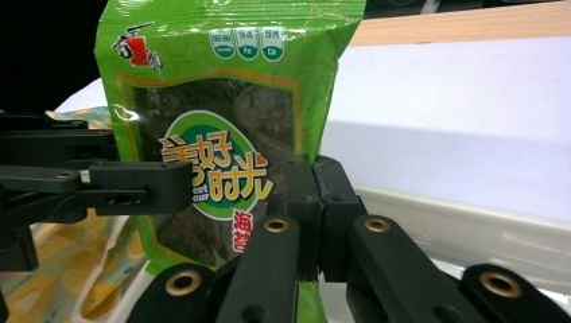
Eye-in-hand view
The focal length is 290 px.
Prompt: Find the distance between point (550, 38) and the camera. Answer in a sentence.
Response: Relative to the camera, point (550, 38) sits at a depth of 24.3 cm.

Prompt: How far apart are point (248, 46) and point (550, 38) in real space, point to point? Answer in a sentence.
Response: Measured in 3D, the distance from point (248, 46) to point (550, 38) is 28.3 cm.

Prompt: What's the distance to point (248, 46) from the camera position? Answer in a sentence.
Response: The picture puts point (248, 46) at a depth of 9.6 cm.

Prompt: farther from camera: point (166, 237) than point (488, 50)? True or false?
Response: False

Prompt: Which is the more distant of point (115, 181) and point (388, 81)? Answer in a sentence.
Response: In this photo, of point (115, 181) and point (388, 81), the more distant one is point (388, 81).

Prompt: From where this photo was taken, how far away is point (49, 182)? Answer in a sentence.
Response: By my estimate, point (49, 182) is 10.8 cm from the camera.

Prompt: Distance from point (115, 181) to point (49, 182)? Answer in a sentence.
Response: The direct distance between point (49, 182) and point (115, 181) works out to 2.4 cm.

